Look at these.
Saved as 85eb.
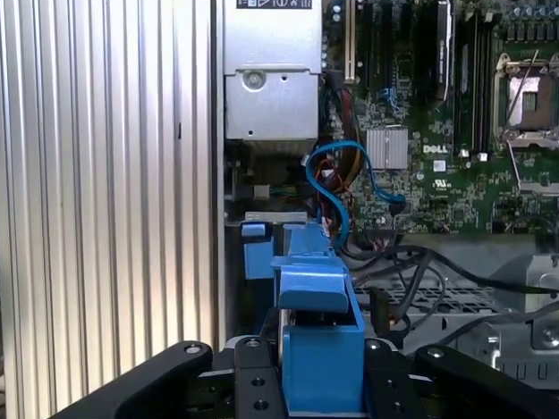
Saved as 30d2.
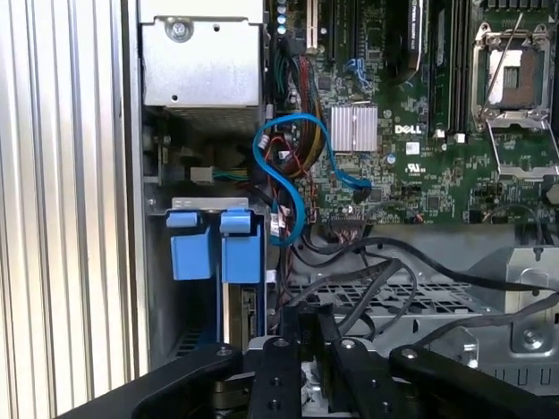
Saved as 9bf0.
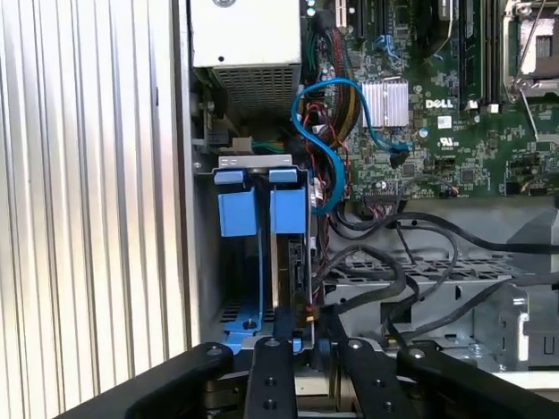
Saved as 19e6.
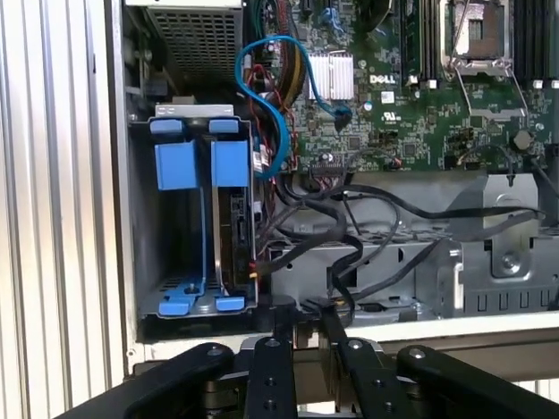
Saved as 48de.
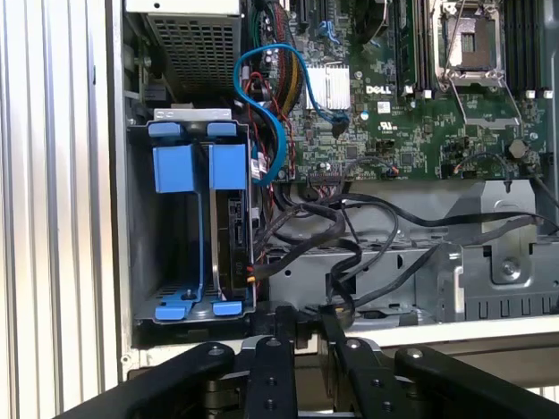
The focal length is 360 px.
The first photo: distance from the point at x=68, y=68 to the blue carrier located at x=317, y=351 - 44.6 cm
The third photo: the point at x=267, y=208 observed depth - 23.6 cm
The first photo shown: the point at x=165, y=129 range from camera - 40.8 cm
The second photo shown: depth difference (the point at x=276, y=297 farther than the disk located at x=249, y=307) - 5.7 cm
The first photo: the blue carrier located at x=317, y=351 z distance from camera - 9.6 cm
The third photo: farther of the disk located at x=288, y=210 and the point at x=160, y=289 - the point at x=160, y=289
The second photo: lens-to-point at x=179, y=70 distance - 19.1 cm
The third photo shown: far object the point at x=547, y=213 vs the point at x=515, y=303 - the point at x=547, y=213
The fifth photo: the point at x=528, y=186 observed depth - 29.3 cm
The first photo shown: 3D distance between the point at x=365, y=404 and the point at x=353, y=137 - 25.8 cm
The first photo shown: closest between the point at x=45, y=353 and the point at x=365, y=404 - the point at x=365, y=404
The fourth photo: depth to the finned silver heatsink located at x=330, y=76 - 34.5 cm
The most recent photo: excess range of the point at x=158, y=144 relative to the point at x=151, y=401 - 12.4 cm
